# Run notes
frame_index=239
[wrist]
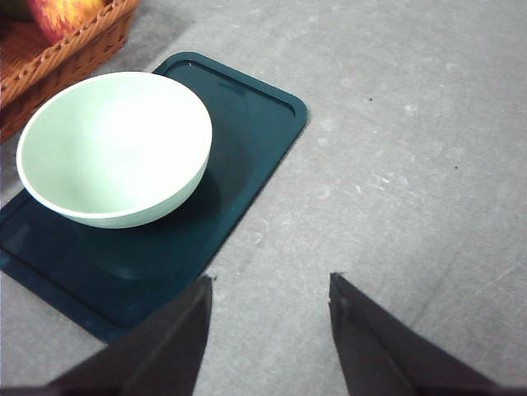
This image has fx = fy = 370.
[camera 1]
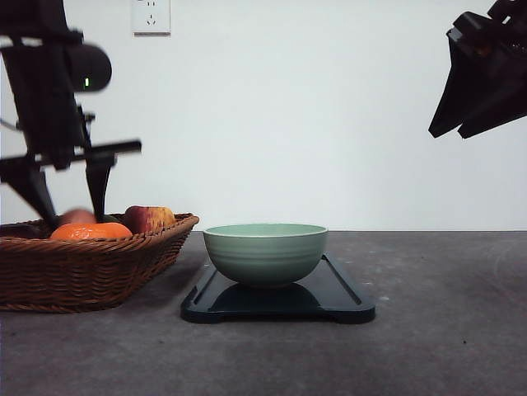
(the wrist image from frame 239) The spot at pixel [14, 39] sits 394 mm from the camera.
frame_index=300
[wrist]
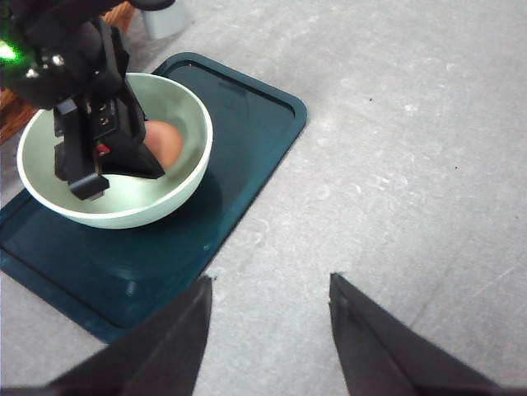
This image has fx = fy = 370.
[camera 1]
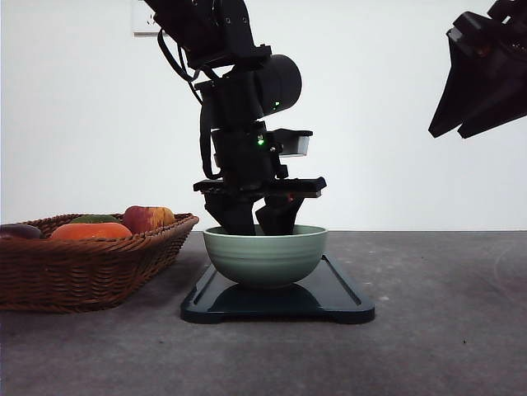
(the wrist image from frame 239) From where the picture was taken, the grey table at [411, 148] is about 355 mm away.
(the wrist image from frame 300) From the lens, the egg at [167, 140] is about 288 mm away.
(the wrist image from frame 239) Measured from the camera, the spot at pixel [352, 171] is 338 mm away.
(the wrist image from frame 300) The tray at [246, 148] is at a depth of 343 mm.
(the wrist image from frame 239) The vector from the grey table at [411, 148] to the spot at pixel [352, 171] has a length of 67 mm.
